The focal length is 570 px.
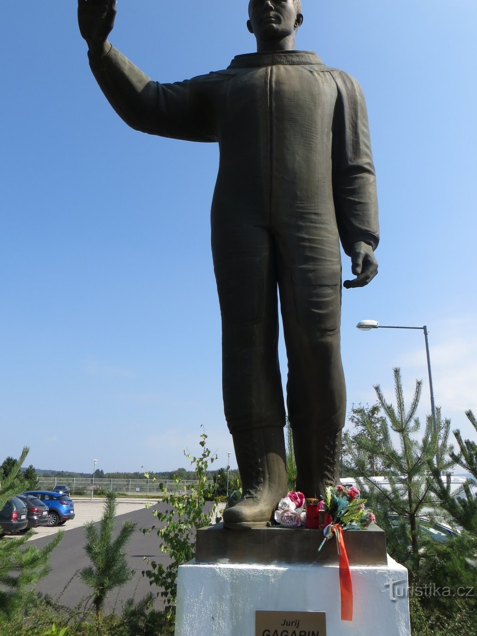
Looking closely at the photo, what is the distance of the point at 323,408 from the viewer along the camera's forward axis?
2897 millimetres

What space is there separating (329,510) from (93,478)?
152ft

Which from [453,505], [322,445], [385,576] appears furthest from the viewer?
[453,505]

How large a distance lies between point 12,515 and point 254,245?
15.4 m

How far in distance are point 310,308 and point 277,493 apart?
3.07 feet

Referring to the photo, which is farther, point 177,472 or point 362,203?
point 177,472

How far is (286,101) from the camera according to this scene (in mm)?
3171

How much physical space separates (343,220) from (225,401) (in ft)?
4.05

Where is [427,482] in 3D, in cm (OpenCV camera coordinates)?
(208, 180, 629)

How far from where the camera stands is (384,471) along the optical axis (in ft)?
21.9

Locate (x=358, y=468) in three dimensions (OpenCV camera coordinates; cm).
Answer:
(147, 183, 701)

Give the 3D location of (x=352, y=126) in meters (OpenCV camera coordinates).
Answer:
(0.68, -1.13, 3.35)

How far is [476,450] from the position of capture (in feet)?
19.2

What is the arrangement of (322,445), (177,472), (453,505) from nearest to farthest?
(322,445)
(453,505)
(177,472)

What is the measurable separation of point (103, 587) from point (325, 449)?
170 inches

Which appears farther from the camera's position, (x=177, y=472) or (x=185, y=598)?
(x=177, y=472)

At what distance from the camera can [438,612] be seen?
5187mm

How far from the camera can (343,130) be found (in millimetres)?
3334

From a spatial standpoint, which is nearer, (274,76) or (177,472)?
(274,76)

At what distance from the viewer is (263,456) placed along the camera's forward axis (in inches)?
113

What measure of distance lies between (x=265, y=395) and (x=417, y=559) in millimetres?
4047

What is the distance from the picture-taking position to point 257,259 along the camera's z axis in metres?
3.01

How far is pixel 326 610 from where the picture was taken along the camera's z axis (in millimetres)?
2337
